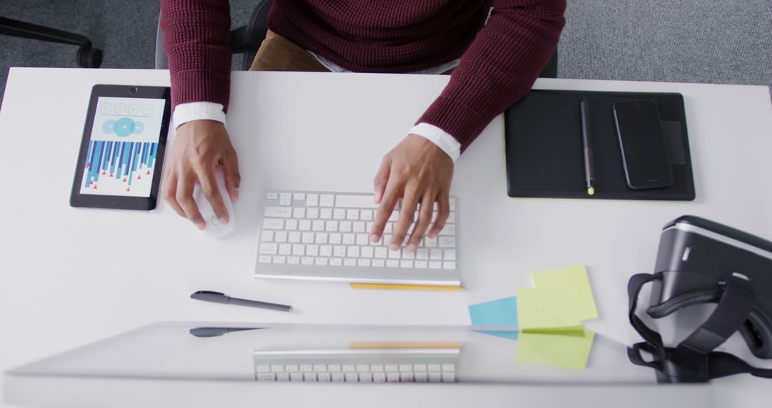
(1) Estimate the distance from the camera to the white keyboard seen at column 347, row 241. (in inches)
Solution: 34.6 inches
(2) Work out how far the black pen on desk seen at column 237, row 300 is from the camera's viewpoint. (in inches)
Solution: 33.5 inches
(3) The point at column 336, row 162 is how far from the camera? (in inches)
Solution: 36.8 inches
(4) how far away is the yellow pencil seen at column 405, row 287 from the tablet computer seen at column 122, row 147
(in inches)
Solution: 18.9 inches
